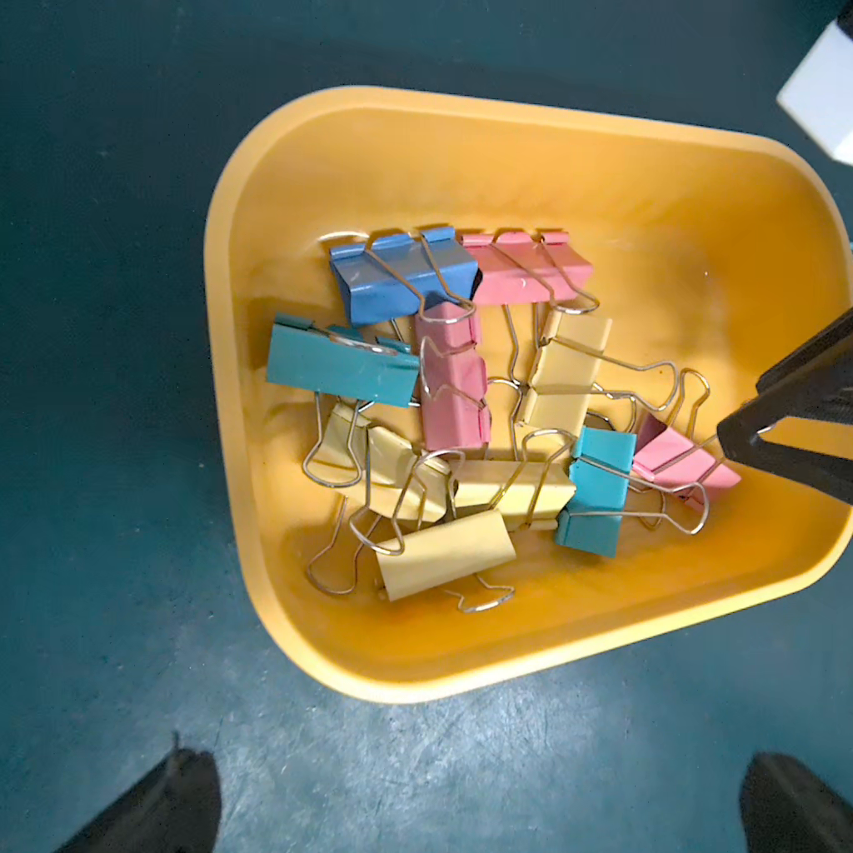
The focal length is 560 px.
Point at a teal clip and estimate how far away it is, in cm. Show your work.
Location: (326, 361)
Opposite edges: (270, 347), (417, 377)
Span in the image = √((417 − 270)² + (377 − 347)²) = 150 px
Physical span ≈ 5.0 cm
Depth = focal length × physical span / span in the image = 560 × 5.0 / 150 = 18.7 cm
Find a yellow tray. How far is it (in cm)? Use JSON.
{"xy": [698, 216], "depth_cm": 24.8}
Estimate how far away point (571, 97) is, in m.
0.248
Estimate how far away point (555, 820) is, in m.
0.249
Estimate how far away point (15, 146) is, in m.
0.173
